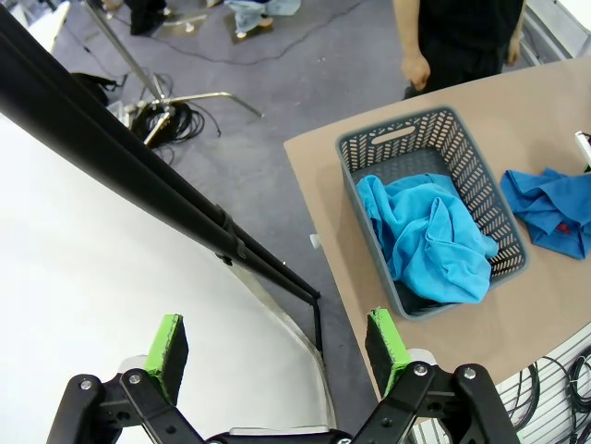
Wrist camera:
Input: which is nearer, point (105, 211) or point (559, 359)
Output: Looks like point (559, 359).
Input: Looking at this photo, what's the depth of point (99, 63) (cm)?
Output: About 220.1 centimeters from the camera.
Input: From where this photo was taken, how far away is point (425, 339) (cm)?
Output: Point (425, 339) sits about 52.6 centimeters away.
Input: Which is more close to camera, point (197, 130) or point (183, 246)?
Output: Should be point (183, 246).
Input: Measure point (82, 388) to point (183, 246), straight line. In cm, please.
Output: Around 111.6 centimeters, point to point.
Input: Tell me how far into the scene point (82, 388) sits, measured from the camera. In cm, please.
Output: 8.0 centimeters or so.
